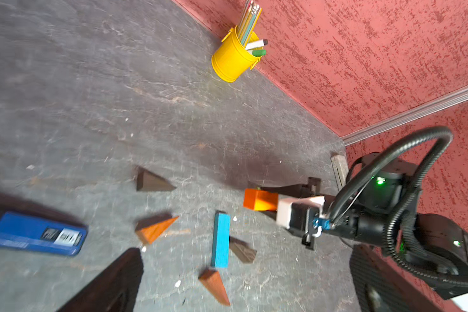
What's the sideways correction so the jaws line up with the orange block near column 259, row 200?
Right: 20 mm.
Tell me the along-axis distance from the gripper's tips to the orange block near column 259, row 200.
Roughly 211 mm.
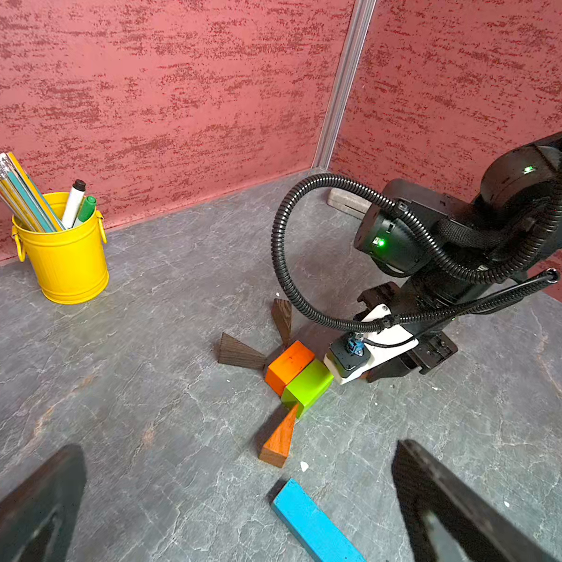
What's the sideways correction so the jaws line up with the joined blocks near column 303, row 379?
Right: 76 mm.
Tell me the along-axis distance from the gripper's tips to the blue bar near column 316, row 525.
Roughly 99 mm.
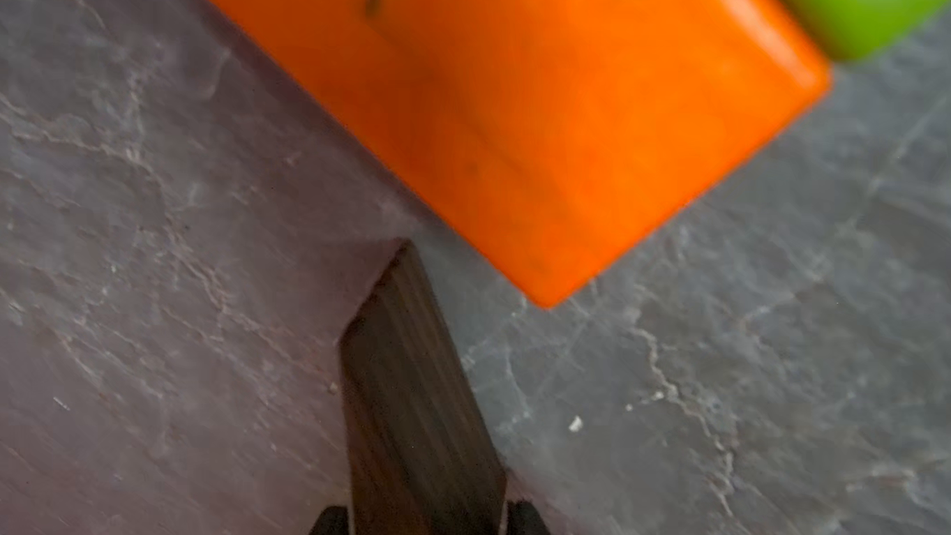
What's the sideways correction so the jaws line up with the orange block near column 487, row 63?
Right: 5 mm.
